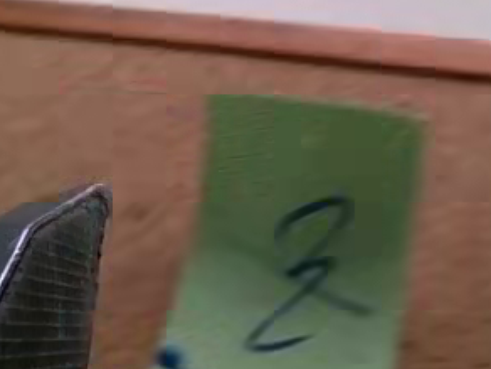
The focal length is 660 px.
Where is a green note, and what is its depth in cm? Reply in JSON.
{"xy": [283, 322], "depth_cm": 15.0}
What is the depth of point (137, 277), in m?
0.17
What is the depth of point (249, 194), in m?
0.16
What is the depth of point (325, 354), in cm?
14.3
